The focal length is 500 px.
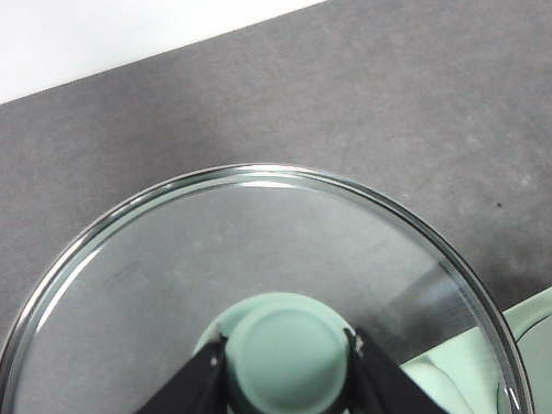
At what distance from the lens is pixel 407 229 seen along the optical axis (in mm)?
177

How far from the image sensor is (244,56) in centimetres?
52.1

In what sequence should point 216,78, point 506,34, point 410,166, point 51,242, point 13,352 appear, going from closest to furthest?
1. point 13,352
2. point 51,242
3. point 410,166
4. point 216,78
5. point 506,34

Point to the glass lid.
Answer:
(256,291)

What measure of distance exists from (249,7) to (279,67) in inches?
2.70

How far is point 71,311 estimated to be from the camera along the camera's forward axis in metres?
0.336

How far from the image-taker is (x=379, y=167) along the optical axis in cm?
46.6

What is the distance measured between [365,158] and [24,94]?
1.071 feet

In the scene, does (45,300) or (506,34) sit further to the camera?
(506,34)

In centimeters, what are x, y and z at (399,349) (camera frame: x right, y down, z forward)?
(8.2, 9.5, 32.8)

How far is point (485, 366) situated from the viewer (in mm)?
315

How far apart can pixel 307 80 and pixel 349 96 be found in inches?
1.78

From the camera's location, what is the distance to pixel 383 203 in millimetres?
180

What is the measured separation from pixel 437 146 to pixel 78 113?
0.341m

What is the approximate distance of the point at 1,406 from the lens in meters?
0.141

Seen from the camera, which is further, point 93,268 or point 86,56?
point 86,56

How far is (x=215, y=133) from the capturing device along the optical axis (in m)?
0.477

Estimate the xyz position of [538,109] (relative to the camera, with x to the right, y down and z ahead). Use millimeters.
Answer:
(263, -98, 503)
